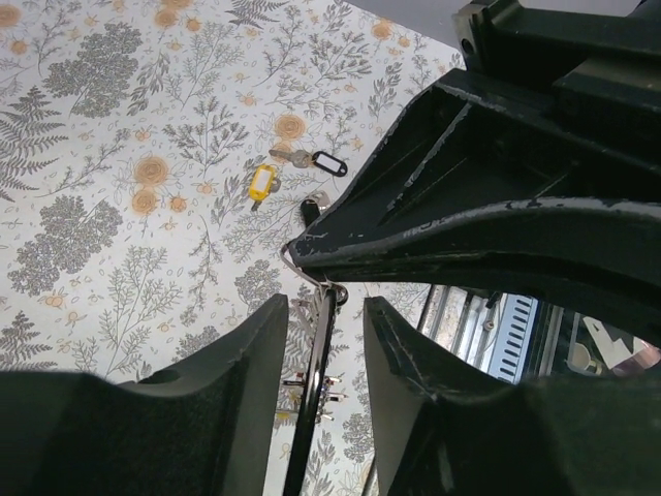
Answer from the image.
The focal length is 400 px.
The point at x=325, y=144 sits 52.8 cm from the camera.
In this image, the depth of the point at x=538, y=190 is roughly 9.9 cm.
As far as I can tell, the point at x=455, y=91 is 12.4 cm from the camera.
Checking the point at x=64, y=162 against the point at x=437, y=368, the farther from the camera turns out to be the point at x=64, y=162.
The camera sees the point at x=251, y=446 at a depth of 8.4 cm.
In camera coordinates, the point at x=188, y=217 has a depth of 47.3 cm.
